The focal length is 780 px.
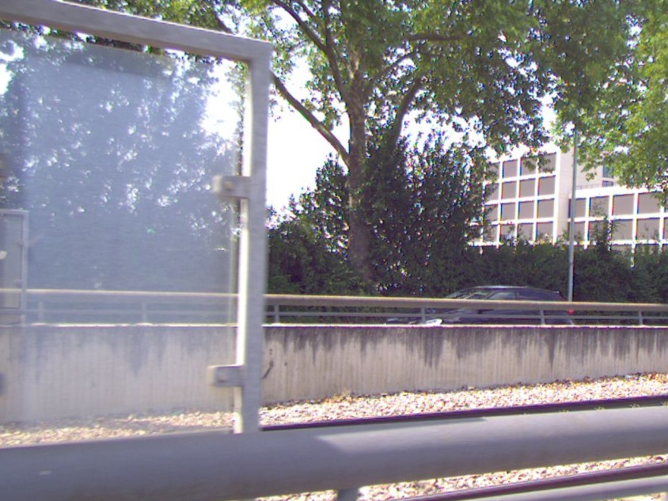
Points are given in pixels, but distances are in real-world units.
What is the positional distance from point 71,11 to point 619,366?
1329cm

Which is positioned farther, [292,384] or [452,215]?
[452,215]

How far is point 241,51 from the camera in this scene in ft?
6.42

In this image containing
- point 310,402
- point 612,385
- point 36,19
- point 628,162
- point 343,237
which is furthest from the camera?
point 628,162

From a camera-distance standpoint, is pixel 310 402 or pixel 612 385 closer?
pixel 310 402

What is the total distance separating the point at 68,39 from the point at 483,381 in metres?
10.9

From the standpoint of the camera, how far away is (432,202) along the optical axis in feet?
75.3

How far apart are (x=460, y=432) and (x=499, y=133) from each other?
16.3 m

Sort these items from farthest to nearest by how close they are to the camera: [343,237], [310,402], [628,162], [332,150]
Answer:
[628,162] > [332,150] > [343,237] > [310,402]

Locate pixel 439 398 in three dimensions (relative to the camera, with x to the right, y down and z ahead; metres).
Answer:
(1.47, 1.98, 10.61)

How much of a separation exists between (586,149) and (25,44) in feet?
119

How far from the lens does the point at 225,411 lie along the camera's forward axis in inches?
389

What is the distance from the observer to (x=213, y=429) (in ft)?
27.8

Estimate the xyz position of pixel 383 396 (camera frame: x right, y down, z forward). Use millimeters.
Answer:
(701, 1939, 10625)

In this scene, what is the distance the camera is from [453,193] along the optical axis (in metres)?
25.5

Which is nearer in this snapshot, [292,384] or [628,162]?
[292,384]

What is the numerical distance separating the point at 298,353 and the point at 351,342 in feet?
2.70

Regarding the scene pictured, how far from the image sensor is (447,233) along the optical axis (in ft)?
80.6

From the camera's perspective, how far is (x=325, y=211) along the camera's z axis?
83.3 ft

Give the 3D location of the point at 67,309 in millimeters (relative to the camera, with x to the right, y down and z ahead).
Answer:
(-6261, 1394, 19415)

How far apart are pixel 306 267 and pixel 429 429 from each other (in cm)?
1355

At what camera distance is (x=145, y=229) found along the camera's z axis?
1928mm

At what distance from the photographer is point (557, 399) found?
10.4 metres
